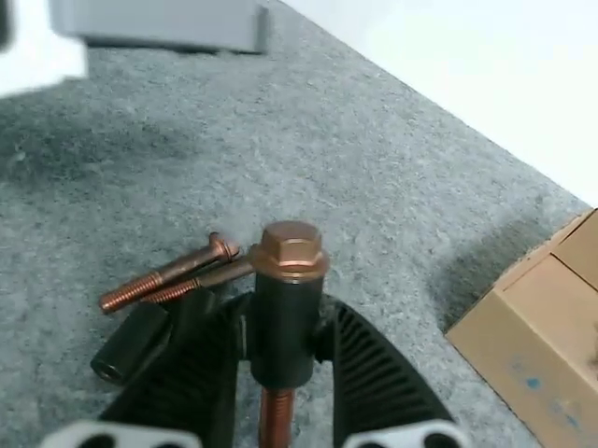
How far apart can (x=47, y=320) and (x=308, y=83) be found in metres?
0.320

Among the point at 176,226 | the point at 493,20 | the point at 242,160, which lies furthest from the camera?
the point at 493,20

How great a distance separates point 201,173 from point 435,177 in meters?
0.203

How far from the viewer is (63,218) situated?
0.229 metres

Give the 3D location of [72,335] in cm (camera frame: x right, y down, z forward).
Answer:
(-10.6, 5.0, 18.9)

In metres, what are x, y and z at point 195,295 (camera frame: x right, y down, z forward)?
(-0.056, 0.035, 0.205)

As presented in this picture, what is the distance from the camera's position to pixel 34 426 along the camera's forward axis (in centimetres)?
16.0

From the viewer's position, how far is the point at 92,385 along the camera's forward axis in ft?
0.580

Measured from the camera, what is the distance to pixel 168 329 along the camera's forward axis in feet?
0.649

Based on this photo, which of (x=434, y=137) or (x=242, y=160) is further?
(x=434, y=137)

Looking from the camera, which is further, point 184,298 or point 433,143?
point 433,143

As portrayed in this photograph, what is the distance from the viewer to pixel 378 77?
48.1 centimetres

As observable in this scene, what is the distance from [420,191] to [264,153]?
0.131 m

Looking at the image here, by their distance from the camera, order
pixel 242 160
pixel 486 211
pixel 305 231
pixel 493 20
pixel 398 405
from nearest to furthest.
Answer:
1. pixel 398 405
2. pixel 305 231
3. pixel 242 160
4. pixel 486 211
5. pixel 493 20

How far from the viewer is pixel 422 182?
360 millimetres

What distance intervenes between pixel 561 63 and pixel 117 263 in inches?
16.18

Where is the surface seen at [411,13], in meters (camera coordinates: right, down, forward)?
(0.109, -0.229, 0.459)

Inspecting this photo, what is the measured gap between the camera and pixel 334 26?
52.3 cm

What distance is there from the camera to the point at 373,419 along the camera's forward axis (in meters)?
0.081

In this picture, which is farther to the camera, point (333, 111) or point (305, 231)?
point (333, 111)

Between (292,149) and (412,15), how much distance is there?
0.791ft

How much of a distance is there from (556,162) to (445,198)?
158 millimetres

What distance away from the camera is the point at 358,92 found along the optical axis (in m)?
0.440
